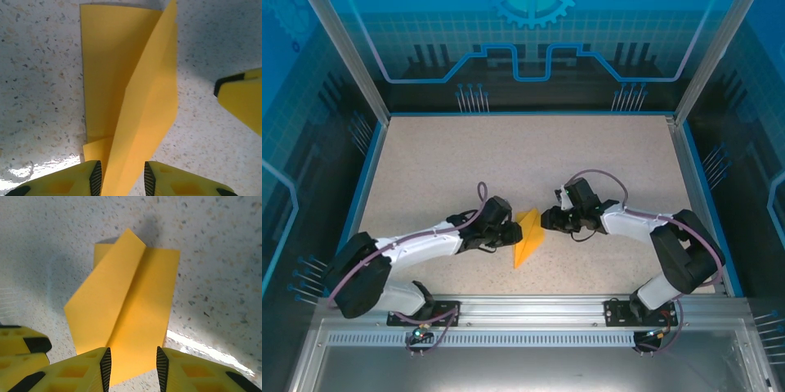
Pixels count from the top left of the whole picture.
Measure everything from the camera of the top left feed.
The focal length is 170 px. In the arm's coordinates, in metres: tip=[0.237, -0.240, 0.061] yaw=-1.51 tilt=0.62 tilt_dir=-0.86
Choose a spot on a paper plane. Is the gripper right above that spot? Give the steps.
Paper plane: at (129, 88)
Spot straight below the gripper: (91, 142)
Error right in the image ≈ 0.030 m
Error up in the image ≈ 0.042 m
Image right, in the arm's axes = (cos(yaw), sin(yaw)) = (cos(-1.51), sin(-1.51)) = (0.061, -0.998)
Image up, in the arm's axes = (-sin(yaw), cos(yaw)) = (0.998, 0.061)
Move = error right · image right + error up · image up = 0.030 · (0.061, -0.998) + 0.042 · (0.998, 0.061) = (0.044, -0.027) m
Target = tip + move = (0.237, -0.240) + (0.044, -0.027) = (0.281, -0.267) m
Distance to move = √(0.044² + (-0.027)²) = 0.052 m
Lined up (within 0.02 m)? 0.052 ≥ 0.02, so no
